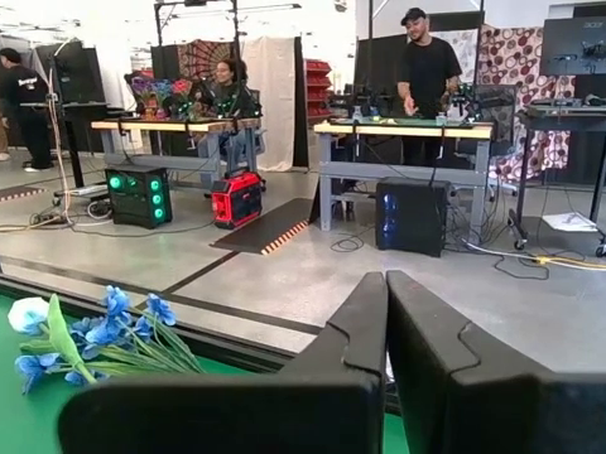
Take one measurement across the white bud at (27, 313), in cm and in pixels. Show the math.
Real span ≈ 3.6 cm
Endpoints: (24, 334), (30, 298)
Span in pixels = √((30 - 24)² + (334 - 298)²) = 36 px
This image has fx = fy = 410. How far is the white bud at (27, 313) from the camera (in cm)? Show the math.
Distance from the camera = focal length · real span / span in pixels = 410 · 3.6 / 36 = 41.0 cm
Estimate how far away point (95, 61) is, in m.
3.720
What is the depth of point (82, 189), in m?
3.789
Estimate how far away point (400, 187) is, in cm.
264.6
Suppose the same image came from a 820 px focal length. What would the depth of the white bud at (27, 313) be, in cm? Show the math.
Distance from the camera = focal length · real span / span in pixels = 820 · 3.6 / 36 = 82.0 cm
